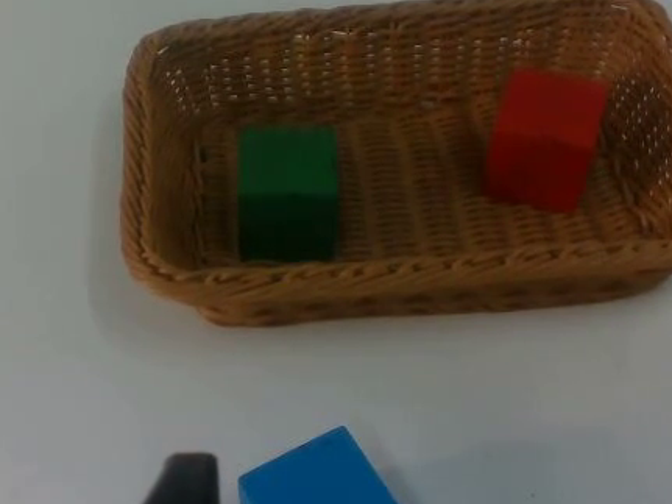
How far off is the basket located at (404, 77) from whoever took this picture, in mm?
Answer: 553 millimetres
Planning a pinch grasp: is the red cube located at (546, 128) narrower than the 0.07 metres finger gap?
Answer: yes
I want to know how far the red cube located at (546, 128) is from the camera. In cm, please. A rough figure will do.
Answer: 47 centimetres
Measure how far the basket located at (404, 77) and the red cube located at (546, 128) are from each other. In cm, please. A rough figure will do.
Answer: 11 centimetres
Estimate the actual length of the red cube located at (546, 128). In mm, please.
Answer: 68 millimetres
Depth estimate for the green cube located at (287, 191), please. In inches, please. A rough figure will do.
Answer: 18 inches
